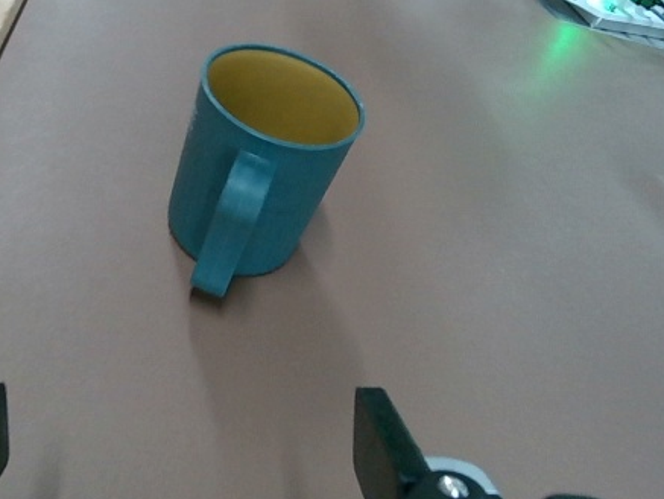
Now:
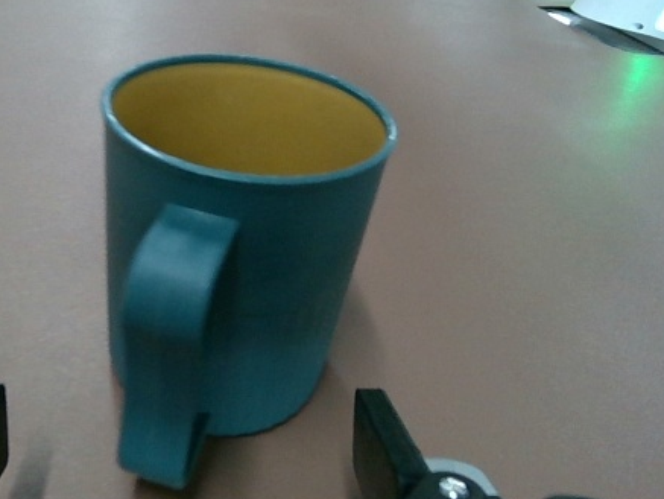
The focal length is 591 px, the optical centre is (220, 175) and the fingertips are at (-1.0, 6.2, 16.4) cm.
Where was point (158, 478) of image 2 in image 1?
[211, 289]
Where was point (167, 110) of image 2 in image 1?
[237, 85]
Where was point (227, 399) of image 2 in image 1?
[246, 255]
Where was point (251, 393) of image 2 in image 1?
[259, 254]
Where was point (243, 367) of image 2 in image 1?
[260, 239]
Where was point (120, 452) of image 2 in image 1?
[191, 276]
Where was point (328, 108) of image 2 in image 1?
[325, 92]
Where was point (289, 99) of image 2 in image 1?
[302, 81]
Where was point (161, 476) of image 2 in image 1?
[214, 289]
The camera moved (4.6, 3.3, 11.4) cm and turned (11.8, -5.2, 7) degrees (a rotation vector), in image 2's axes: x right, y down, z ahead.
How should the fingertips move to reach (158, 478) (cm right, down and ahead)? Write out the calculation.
Same point in image 1: (211, 289)
Lens distortion: small
Without the rotation = (211, 289) rotated by (-11.8, 5.2, -7) degrees = (289, 420)
Shift in x = 289 − 158 = 131 px
Pixels from centre = 289 − 220 = 69 px
Depth = (focal length × move right − pixels from centre × move ahead) ÷ shift = (591 × 4.6 − 69 × 11.4) ÷ 131 = (2718.6 − 786.6) ÷ 131 = 1932 ÷ 131 = 14.7 cm
Right of the camera = (x − centre x) × depth ÷ focal length = (158 − 220) × 14.7 ÷ 591 = -1.5 cm
Down from the camera = (y − centre y) × depth ÷ focal length = (478 − 175) × 14.7 ÷ 591 = 7.5 cm
Offset = (right, down, depth) − fingertips = (-1.5, 7.5, 14.7) − (-1.0, 6.2, 16.4) = (-0.5, 1.3, -1.7) cm
Between the fingers? maybe
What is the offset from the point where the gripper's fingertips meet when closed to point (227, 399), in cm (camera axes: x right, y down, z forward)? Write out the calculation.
Same point in image 1: (246, 255)
Lens distortion: small
Without the rotation = (246, 255) rotated by (-11.8, 5.2, -7) degrees = (321, 378)
Shift in x = 321 − 227 = 94 px
Pixels from centre = 321 − 220 = 101 px
Depth = (focal length × move right − pixels from centre × move ahead) ÷ shift = (591 × 4.6 − 101 × 11.4) ÷ 94 = (2718.6 − 1151.4) ÷ 94 = 1567.2 ÷ 94 = 16.7 cm
Right of the camera = (x − centre x) × depth ÷ focal length = (227 − 220) × 16.7 ÷ 591 = 0.2 cm
Down from the camera = (y − centre y) × depth ÷ focal length = (399 − 175) × 16.7 ÷ 591 = 6.3 cm
Offset = (right, down, depth) − fingertips = (0.2, 6.3, 16.7) − (-1.0, 6.2, 16.4) = (1.2, 0.1, 0.3) cm
Between the fingers? yes
